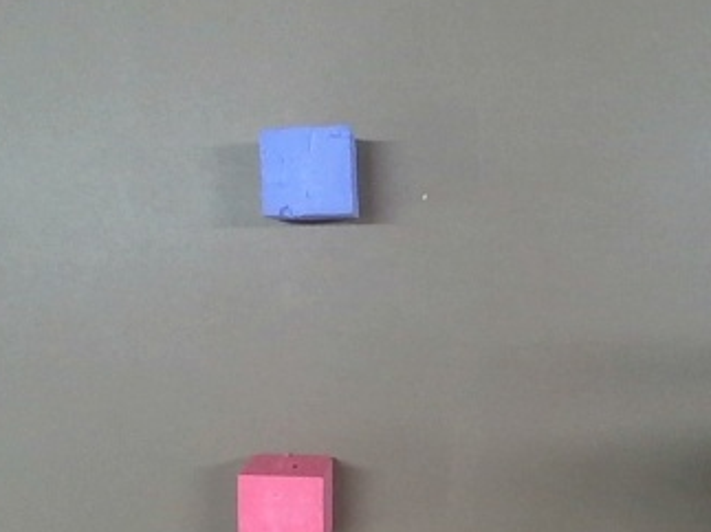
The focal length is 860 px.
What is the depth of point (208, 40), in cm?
61.9
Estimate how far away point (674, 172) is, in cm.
62.2
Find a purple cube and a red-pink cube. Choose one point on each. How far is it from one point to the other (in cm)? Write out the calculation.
Purple cube: at (309, 159), depth ≈ 56.9 cm
Red-pink cube: at (285, 489), depth ≈ 59.0 cm
Difference across the image ≈ 22.5 cm
Depth difference = 59.0 - 56.9 = 2.1 cm
Distance = √(difference across the image² + depth difference²) = √(22.5² + 2.1²) = 22.6 cm
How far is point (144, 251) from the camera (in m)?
0.634
